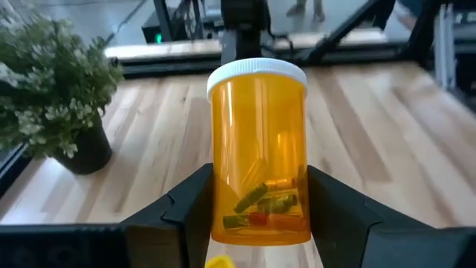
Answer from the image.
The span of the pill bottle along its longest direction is 6.8 cm.
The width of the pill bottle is 3.7 cm.
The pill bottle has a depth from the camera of 8.8 cm.
